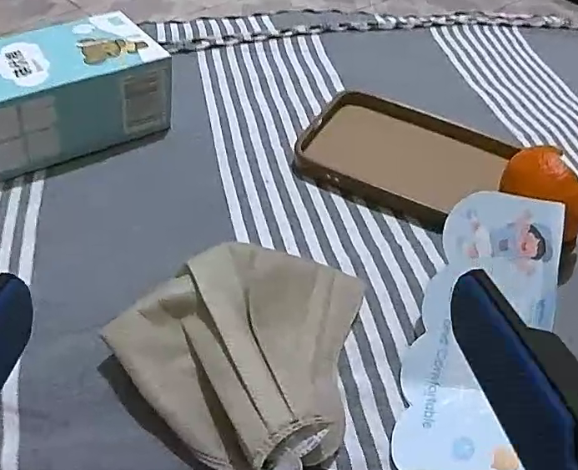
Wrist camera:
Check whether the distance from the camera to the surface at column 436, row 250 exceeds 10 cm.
Yes

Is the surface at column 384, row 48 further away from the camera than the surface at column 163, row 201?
Yes

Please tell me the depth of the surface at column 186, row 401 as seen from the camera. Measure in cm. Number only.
15.0

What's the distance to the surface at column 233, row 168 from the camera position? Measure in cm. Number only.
25.4

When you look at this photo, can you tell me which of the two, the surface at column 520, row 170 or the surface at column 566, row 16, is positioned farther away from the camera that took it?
surface at column 566, row 16

